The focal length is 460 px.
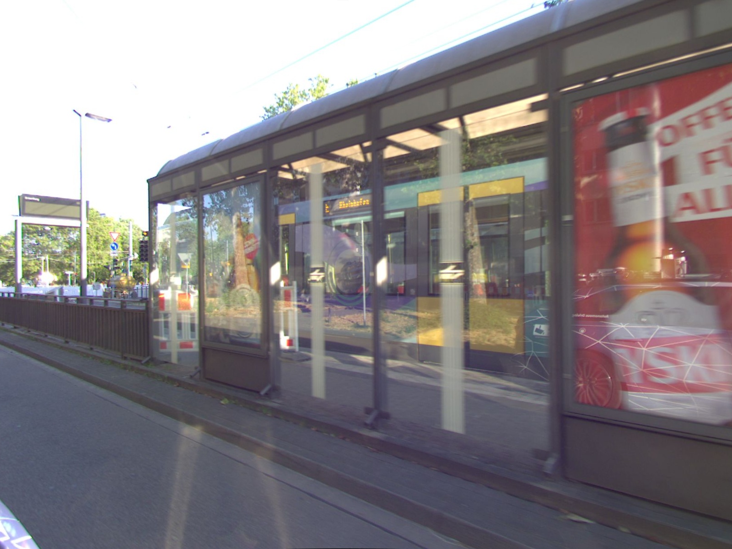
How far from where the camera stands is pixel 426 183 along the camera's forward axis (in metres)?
6.46

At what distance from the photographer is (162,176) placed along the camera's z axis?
6.10 meters

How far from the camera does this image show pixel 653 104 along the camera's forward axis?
246 cm

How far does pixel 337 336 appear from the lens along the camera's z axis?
24.6ft

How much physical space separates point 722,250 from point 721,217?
0.15m

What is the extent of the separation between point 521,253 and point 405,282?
1.68m

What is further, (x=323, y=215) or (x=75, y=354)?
(x=75, y=354)

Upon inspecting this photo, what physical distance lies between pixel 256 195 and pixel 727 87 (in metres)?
3.74

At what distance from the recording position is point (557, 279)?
107 inches

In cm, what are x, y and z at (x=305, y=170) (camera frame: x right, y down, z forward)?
(-64, -107, 482)

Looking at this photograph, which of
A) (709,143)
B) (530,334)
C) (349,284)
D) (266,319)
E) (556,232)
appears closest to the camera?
(709,143)

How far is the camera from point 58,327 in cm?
896

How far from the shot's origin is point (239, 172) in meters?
4.85

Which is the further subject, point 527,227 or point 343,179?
point 343,179

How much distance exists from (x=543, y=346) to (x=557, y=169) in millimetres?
3152

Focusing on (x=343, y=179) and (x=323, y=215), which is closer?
(x=323, y=215)

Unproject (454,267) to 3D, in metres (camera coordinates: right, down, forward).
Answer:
(0.61, -0.04, 3.19)

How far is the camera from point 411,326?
6586 mm

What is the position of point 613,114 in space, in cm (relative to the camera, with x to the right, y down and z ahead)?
(137, -86, 259)

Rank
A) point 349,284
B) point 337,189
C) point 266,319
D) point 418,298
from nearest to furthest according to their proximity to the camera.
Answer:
point 266,319 < point 337,189 < point 418,298 < point 349,284

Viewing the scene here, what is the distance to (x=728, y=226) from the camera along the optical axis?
226 centimetres

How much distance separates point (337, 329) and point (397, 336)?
1.21m

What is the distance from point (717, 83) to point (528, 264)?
3.37m
